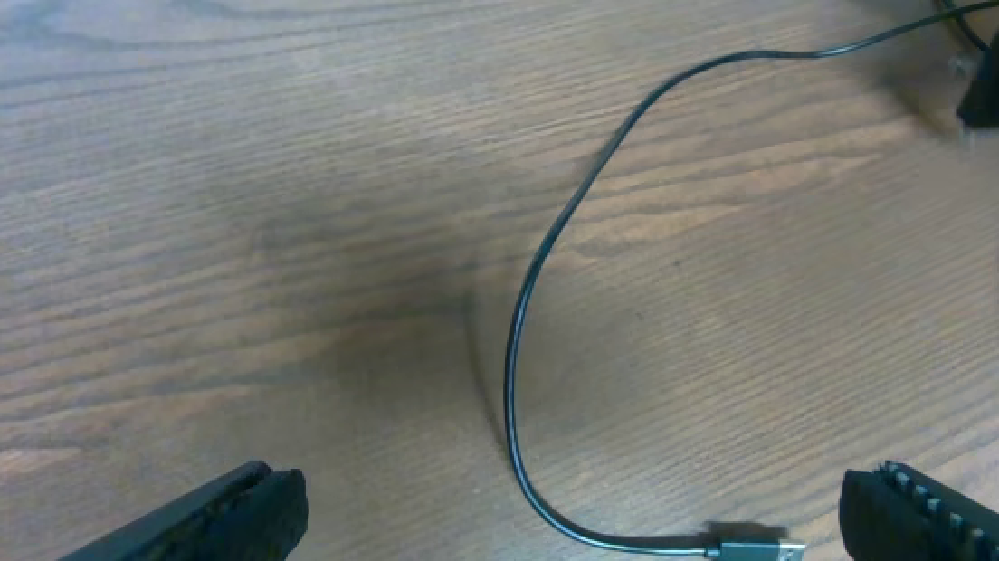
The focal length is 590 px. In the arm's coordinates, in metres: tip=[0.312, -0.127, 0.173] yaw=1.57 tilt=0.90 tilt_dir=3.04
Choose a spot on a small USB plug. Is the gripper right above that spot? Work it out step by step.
Small USB plug: pixel (739, 552)
Where the gripper would land: (519, 539)
Offset right in the picture ≈ 0.097 m
Offset up in the picture ≈ -0.005 m
Picture right, in the arm's axes = (cos(yaw), sin(yaw)) = (cos(1.57), sin(1.57)) = (0.001, 1.000)
Picture up, in the arm's axes = (-sin(yaw), cos(yaw)) = (-1.000, 0.001)
Move = offset right × picture right + offset up × picture up = 0.097 × (0.001, 1.000) + (-0.005) × (-1.000, 0.001) = (0.005, 0.097) m
Goal = tip + move = (0.312, -0.127) + (0.005, 0.097) = (0.317, -0.030) m
Length of the move = √(0.005² + 0.097²) = 0.097 m
Lined up (within 0.02 m)? 0.097 ≥ 0.02, so no
